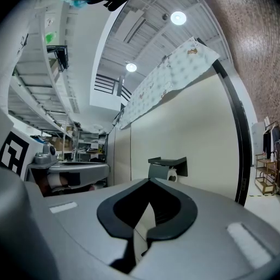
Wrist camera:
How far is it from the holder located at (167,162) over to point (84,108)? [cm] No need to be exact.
336cm
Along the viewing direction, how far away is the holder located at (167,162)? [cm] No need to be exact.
32cm
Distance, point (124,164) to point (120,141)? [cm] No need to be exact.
38cm
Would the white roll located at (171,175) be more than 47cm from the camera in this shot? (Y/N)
N
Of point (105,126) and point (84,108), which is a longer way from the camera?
point (105,126)
